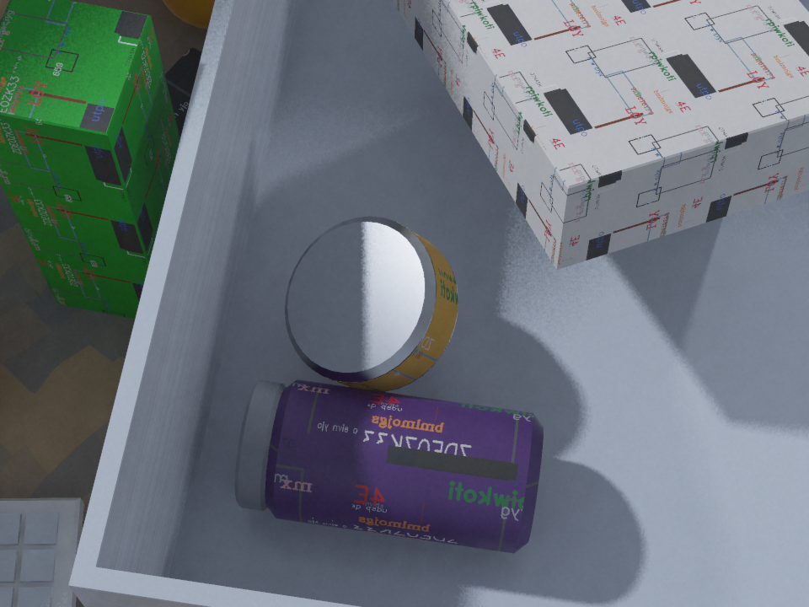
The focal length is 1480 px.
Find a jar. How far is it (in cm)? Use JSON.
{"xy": [390, 464], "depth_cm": 70.4}
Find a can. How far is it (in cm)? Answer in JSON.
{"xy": [371, 304], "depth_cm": 72.7}
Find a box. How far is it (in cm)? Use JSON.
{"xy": [85, 146], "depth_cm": 64.7}
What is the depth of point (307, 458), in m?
0.71
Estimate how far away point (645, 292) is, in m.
0.82
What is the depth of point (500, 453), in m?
0.70
